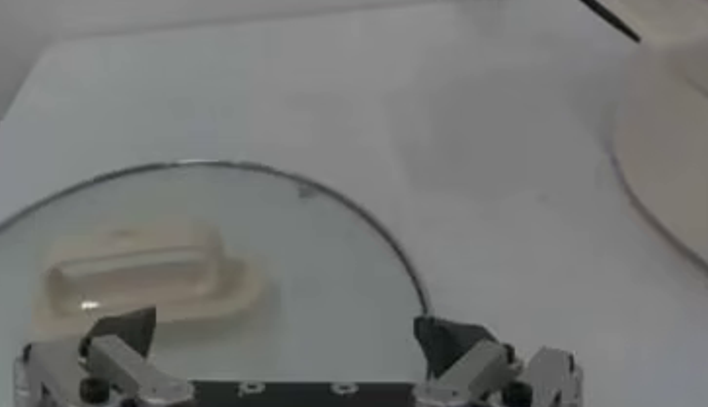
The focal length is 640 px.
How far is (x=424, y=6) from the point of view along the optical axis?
625mm

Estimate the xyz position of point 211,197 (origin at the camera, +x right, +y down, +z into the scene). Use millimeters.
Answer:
(-90, -4, 397)

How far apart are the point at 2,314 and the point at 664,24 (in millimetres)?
351

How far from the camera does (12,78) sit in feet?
1.962

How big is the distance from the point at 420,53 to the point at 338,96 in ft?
0.311

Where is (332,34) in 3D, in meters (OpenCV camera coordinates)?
(-0.021, -0.155, 0.585)

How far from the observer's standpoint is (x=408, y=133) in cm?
46.3

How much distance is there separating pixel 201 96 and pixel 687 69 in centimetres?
33.1

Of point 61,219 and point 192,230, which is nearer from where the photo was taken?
point 192,230

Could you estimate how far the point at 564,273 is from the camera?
0.363 metres

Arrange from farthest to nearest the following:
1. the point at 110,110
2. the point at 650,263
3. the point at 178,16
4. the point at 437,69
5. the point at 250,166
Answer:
the point at 178,16, the point at 437,69, the point at 110,110, the point at 250,166, the point at 650,263

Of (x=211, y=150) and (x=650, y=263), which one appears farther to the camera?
(x=211, y=150)

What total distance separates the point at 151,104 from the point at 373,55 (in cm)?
19.2

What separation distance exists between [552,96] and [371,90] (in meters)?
0.132

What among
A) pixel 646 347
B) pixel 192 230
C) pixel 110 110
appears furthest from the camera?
pixel 110 110

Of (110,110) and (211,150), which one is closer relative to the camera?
(211,150)

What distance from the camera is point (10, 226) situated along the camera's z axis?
376mm

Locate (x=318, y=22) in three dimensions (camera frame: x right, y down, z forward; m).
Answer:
(-0.034, -0.172, 0.604)

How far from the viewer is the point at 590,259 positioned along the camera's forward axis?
0.371 metres

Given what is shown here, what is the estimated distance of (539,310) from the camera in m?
0.343

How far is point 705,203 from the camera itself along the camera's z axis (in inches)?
13.61

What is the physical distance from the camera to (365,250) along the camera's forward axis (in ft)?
1.200

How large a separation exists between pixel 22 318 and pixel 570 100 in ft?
1.304
